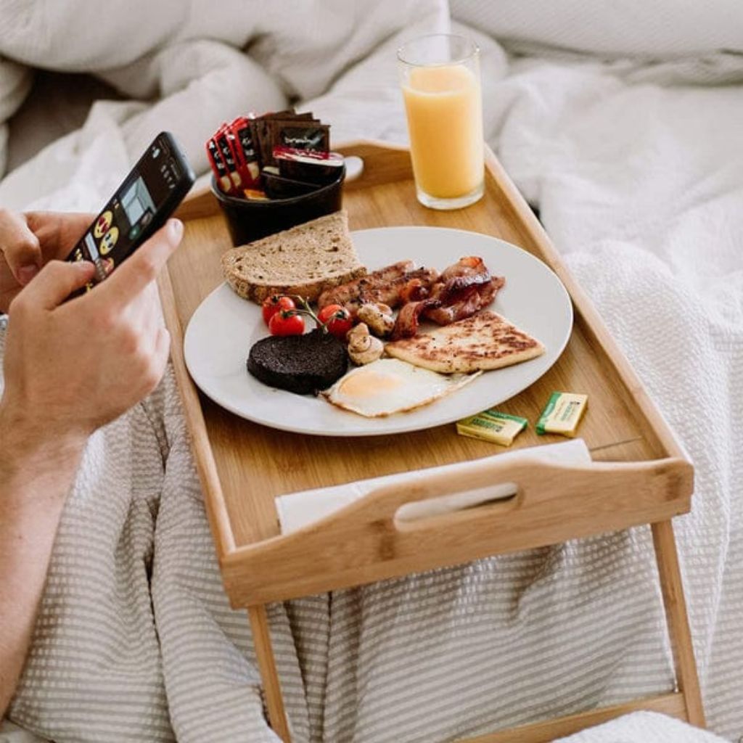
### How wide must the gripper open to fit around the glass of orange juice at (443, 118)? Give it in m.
0.06m

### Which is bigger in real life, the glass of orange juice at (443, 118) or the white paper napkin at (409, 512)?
the white paper napkin

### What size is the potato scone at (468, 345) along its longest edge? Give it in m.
0.11m

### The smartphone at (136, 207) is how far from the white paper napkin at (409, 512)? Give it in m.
0.28m

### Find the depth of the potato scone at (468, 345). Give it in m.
1.33m

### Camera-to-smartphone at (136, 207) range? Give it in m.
1.29m

